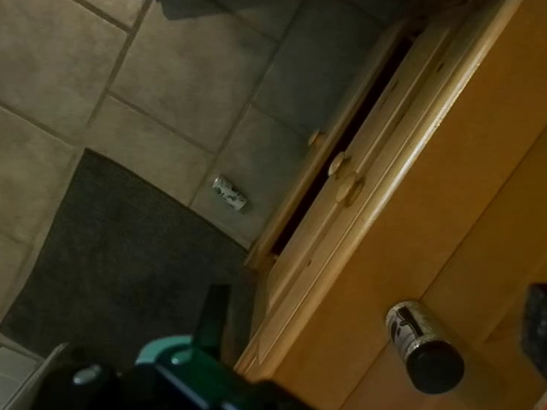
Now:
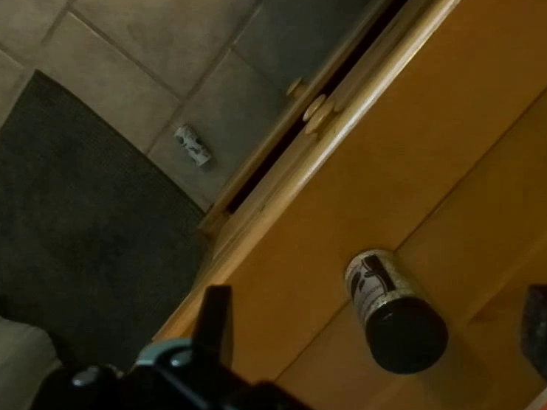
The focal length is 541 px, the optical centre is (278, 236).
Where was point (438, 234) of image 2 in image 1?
[450, 282]
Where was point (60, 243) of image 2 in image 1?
[123, 294]
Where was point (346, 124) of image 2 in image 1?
[371, 215]
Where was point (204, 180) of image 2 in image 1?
[242, 221]
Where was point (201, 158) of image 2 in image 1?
[238, 204]
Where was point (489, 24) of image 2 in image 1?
[463, 135]
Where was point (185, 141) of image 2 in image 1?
[222, 190]
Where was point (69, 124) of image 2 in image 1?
[119, 190]
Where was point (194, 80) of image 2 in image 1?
[223, 136]
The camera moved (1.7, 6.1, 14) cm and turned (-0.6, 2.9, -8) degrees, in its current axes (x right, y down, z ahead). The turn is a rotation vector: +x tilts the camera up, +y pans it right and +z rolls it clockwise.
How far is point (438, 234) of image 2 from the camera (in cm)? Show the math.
Same point in image 1: (450, 282)
Lens distortion: small
With the camera's turn undone = (450, 282) rotated by (0.6, -2.9, 8) degrees = (413, 297)
Disparity in y = 297 - 234 = 63 px
Pixels from centre = 297 - 236 = 61 px
Depth = (focal length · move down - pixels from centre · move ahead) / disparity = (541 · 6.1 - 61 · 14) / 63 = (3300.1 - 854) / 63 = 2446.1 / 63 = 38.8 cm
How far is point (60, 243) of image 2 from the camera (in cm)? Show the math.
Same point in image 1: (123, 294)
Lens distortion: small
With the camera's turn undone = (123, 294) rotated by (0.6, -2.9, 8) degrees = (87, 265)
Disparity in x = 87 - 60 = 27 px
Pixels from centre = 87 - 278 = -191 px
Depth = (focal length · move right - pixels from centre · move ahead) / disparity = (541 · 1.7 - (-191) · 14) / 27 = (919.7 - (-2674)) / 27 = 3593.7 / 27 = 133.1 cm
